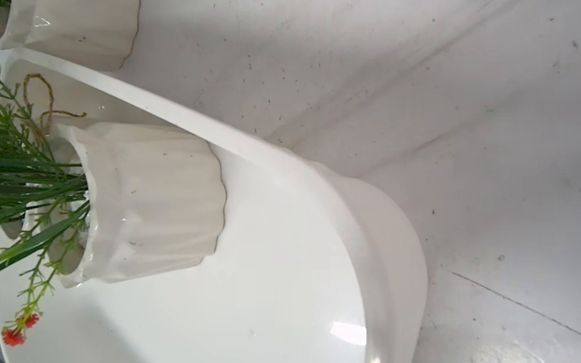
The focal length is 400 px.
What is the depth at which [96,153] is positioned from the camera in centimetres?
21.0

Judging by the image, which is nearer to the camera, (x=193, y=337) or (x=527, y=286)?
(x=527, y=286)

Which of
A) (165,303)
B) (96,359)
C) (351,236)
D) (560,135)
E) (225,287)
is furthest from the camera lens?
(96,359)

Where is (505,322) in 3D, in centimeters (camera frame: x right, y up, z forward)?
(8.5, -5.2, 14.9)

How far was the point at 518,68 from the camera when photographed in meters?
0.14

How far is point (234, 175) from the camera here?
0.25 meters

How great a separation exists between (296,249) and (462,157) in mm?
99

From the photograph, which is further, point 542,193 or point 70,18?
point 70,18

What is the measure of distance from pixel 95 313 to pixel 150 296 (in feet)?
0.33

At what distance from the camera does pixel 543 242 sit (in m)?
0.14

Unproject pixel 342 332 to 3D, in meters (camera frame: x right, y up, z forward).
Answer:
(0.027, -0.071, 0.197)

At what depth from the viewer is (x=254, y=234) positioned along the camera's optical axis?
0.783 ft

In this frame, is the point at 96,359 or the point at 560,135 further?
the point at 96,359

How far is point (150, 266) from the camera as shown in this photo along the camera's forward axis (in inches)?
9.43

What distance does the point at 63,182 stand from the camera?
23.1 centimetres

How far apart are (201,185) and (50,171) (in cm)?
8.0

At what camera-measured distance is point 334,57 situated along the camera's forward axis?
198mm

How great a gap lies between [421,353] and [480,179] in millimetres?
78

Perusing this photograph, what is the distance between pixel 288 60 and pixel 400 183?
0.09 metres

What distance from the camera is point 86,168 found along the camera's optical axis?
0.20 m

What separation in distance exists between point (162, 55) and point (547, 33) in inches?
9.89

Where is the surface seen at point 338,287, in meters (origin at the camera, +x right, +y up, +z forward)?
(0.025, -0.050, 0.198)

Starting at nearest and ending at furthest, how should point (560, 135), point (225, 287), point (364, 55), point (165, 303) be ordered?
point (560, 135)
point (364, 55)
point (225, 287)
point (165, 303)
